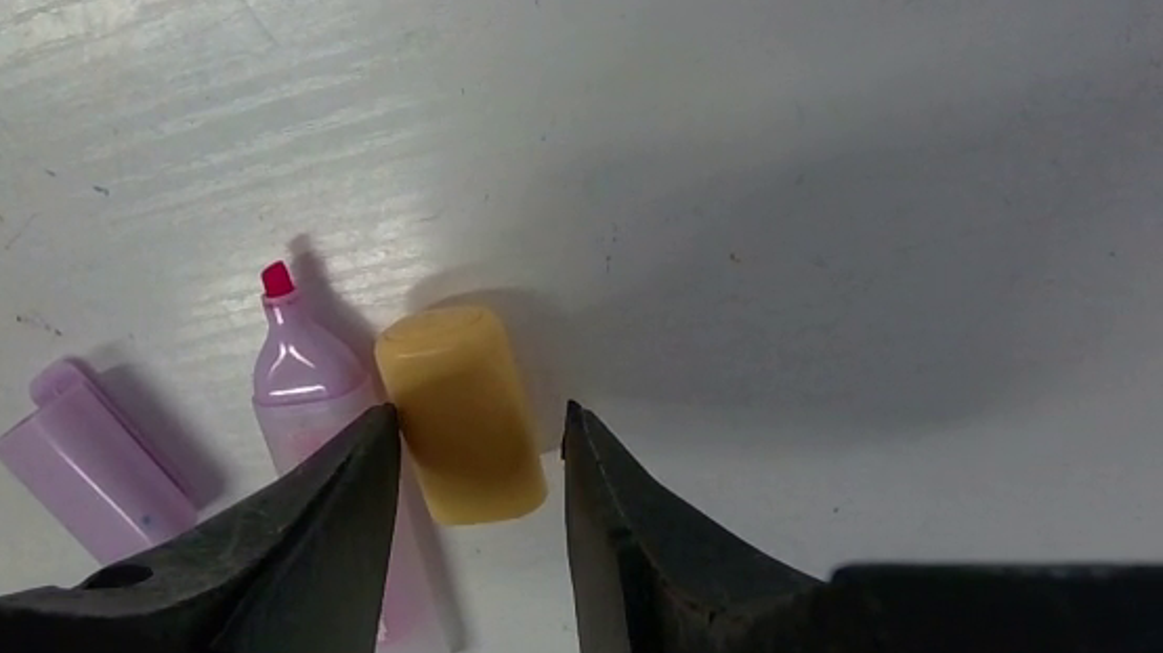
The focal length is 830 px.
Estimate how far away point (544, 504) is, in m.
0.172
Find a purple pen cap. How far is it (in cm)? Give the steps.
Pixel: (78, 456)
Opposite edges: (49, 507), (138, 431)
Span in the image = sqrt((138 - 49)^2 + (507 - 431)^2) = 117 px
Physical span: about 2.3 cm
Distance = focal length * physical span / span in the image = 830 * 2.3 / 117 = 16.3 cm
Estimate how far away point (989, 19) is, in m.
0.126
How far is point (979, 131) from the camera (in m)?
0.133
